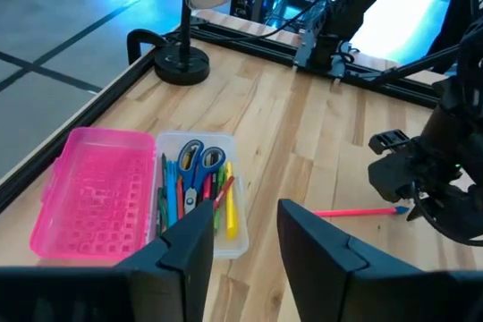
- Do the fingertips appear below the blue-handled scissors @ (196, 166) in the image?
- Yes
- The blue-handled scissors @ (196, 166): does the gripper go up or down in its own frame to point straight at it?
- Down
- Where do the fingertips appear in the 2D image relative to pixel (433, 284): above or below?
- Above
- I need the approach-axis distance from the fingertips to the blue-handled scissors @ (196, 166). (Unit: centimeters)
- Around 33.8 centimeters
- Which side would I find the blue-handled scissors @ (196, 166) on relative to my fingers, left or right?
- Left
